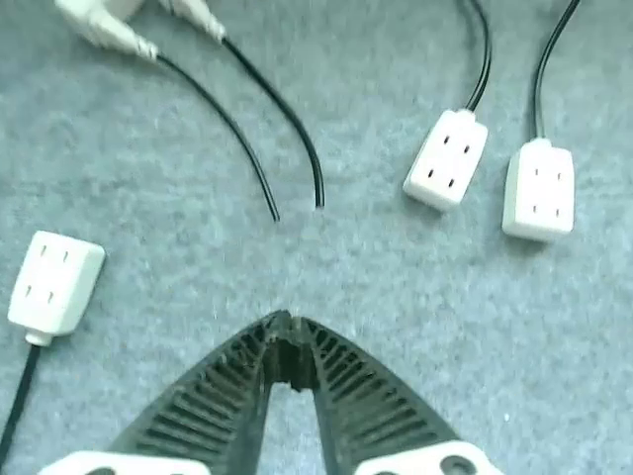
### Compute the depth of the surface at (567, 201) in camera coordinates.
23.1 centimetres

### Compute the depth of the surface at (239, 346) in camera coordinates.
10.9 centimetres

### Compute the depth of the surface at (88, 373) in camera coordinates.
23.1 centimetres

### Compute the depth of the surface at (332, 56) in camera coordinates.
27.1 centimetres

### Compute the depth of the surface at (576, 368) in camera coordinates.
23.3 centimetres

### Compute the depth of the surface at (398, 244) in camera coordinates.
24.5 centimetres

